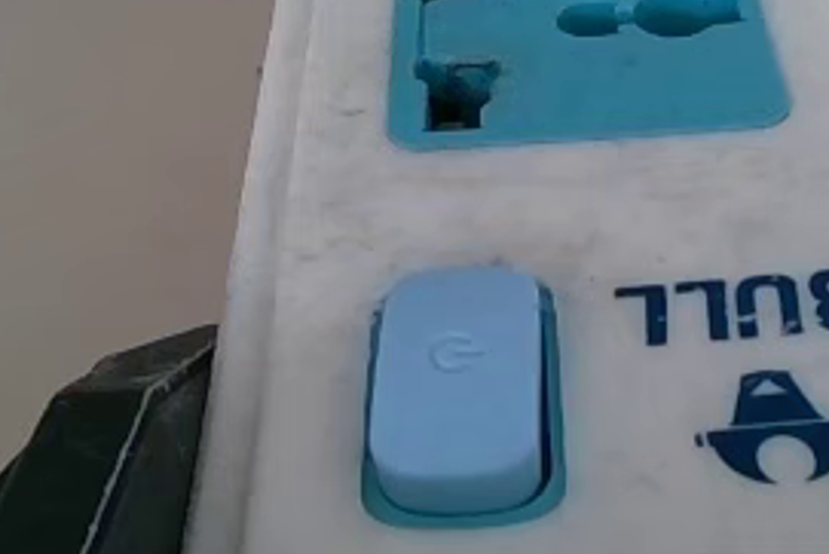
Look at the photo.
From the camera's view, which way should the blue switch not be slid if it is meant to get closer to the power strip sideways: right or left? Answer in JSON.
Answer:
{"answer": "left"}
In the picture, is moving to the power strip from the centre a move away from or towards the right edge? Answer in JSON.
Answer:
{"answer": "towards"}
